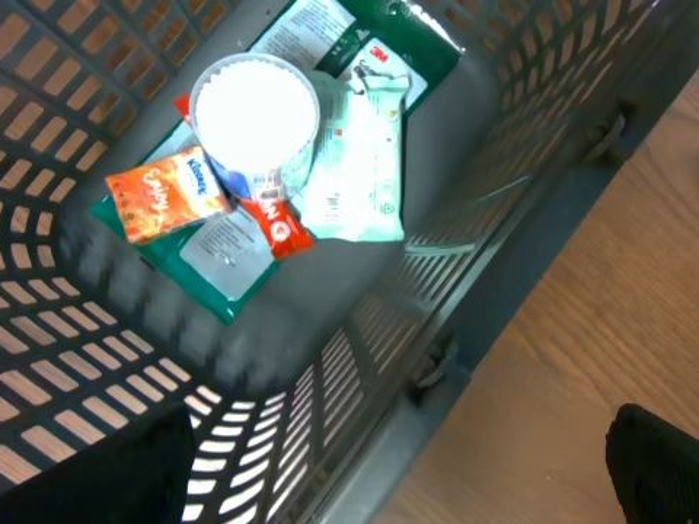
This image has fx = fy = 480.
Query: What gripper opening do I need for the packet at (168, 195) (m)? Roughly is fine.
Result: 0.05 metres
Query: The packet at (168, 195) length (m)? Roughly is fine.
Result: 0.07 metres
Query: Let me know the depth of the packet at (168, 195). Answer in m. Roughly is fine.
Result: 0.35 metres
